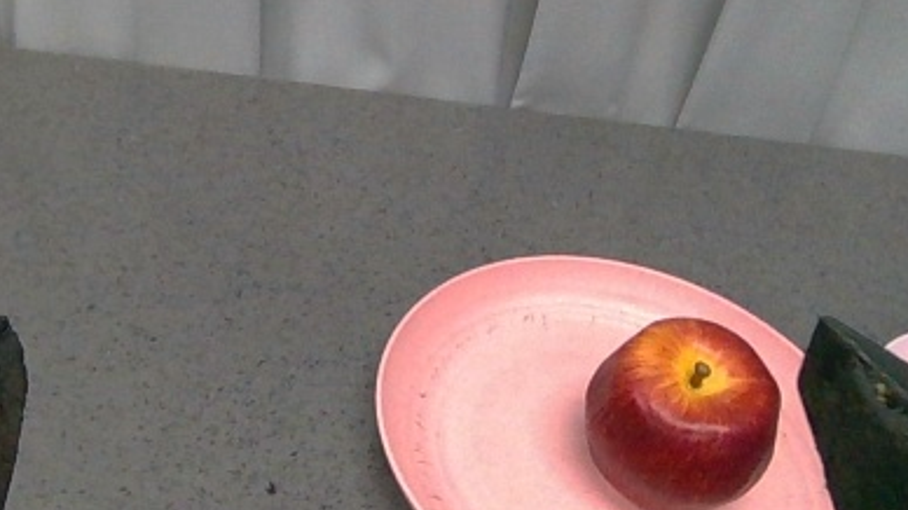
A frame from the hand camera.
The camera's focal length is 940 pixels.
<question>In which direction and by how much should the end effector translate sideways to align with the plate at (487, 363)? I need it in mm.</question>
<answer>80mm right</answer>
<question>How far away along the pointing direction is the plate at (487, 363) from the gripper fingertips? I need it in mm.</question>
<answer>294mm</answer>
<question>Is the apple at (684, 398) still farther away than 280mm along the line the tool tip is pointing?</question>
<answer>No</answer>
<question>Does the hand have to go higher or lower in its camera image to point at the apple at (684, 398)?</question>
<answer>Down</answer>
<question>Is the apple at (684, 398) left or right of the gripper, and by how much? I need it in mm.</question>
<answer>141mm right</answer>
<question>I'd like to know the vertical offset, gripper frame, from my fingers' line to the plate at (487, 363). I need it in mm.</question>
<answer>261mm down</answer>
